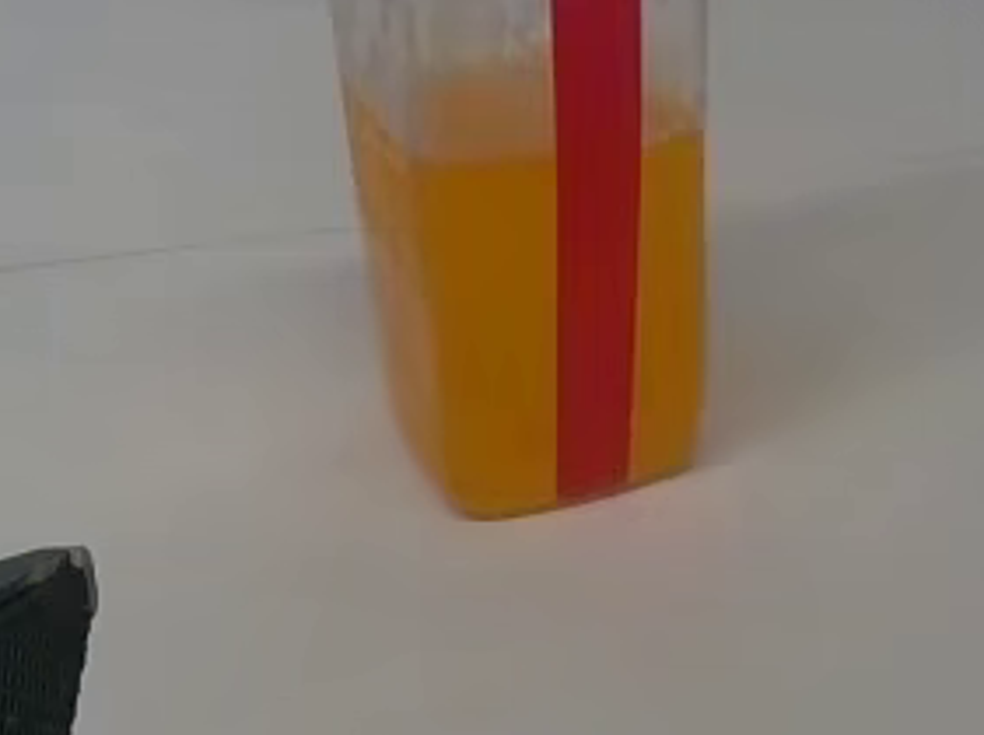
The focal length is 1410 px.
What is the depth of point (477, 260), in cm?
18.8
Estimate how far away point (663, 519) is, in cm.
22.2
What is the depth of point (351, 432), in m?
0.249
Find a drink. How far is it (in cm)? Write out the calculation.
Location: (516, 327)
Endpoints: (337, 74), (704, 66)
Span in the image = √((704 − 337)² + (74 − 66)²) = 367 px
Physical span ≈ 4.9 cm
Distance = focal length × physical span / span in the image = 1410 × 4.9 / 367 = 18.8 cm
